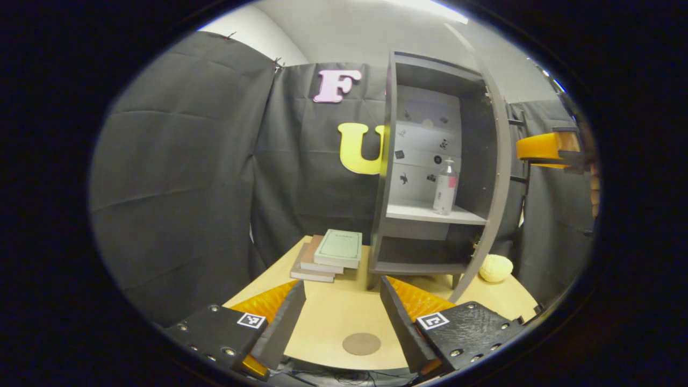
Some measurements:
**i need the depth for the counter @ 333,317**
41.1 centimetres

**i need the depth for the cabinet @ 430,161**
70.5 centimetres

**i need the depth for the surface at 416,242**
70.8 centimetres

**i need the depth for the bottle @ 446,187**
47.8 centimetres

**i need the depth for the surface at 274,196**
101.1 centimetres

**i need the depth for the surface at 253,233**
102.7 centimetres

